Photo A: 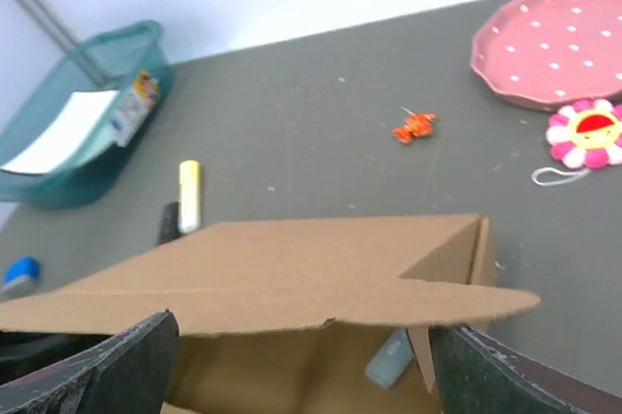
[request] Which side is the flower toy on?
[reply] right
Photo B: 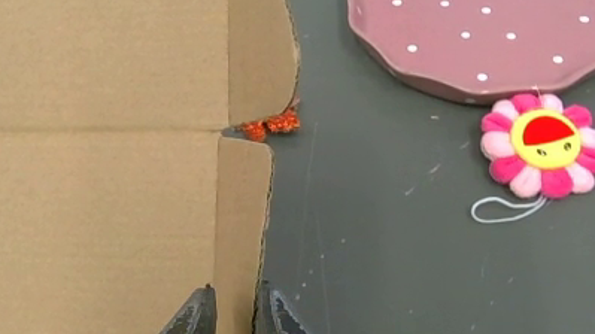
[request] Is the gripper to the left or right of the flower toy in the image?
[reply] left
